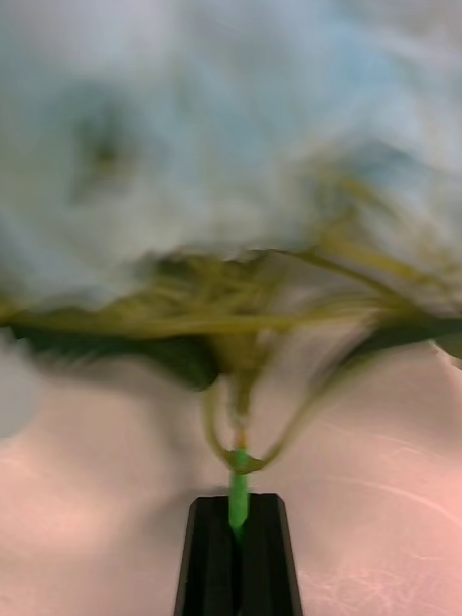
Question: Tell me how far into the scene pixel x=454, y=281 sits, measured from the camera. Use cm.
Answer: ~10.2 centimetres

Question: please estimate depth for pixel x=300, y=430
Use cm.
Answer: ~10.4 centimetres

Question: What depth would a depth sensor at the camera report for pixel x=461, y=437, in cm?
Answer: ~10.4 centimetres

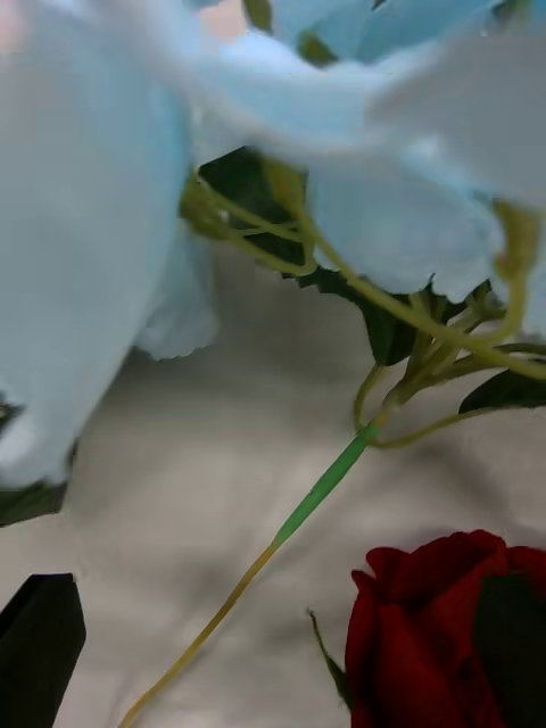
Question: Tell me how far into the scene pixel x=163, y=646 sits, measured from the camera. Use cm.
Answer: ~16.1 centimetres

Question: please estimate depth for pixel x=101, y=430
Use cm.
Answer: ~14.9 centimetres

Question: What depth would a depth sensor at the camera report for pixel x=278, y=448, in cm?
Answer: ~14.2 centimetres

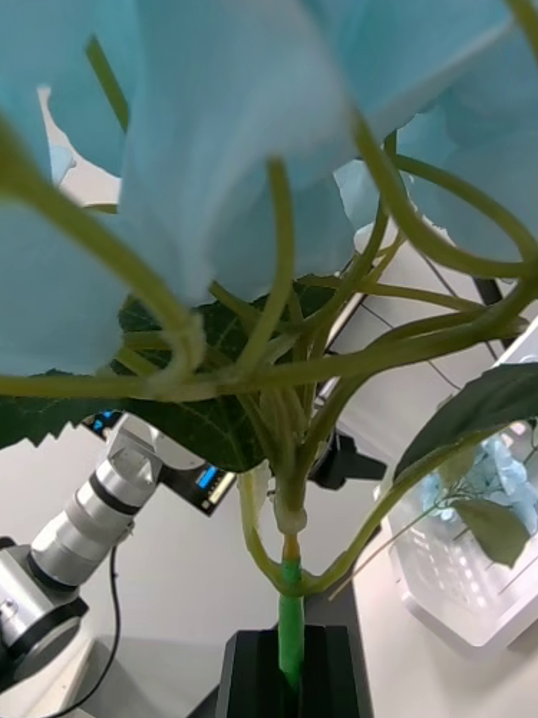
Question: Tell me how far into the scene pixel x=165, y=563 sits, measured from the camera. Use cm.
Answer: ~263.6 centimetres

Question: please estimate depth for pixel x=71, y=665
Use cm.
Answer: ~273.3 centimetres

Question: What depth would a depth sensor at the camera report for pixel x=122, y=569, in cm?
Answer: ~263.9 centimetres

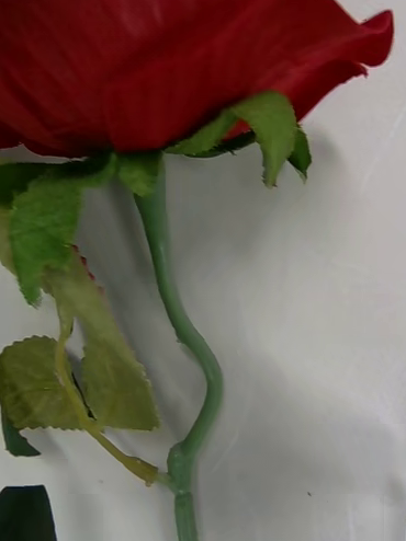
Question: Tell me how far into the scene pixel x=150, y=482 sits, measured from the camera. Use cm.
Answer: ~11.5 centimetres

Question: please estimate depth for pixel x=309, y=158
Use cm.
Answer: ~9.8 centimetres

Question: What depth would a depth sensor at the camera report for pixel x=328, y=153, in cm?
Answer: ~10.2 centimetres

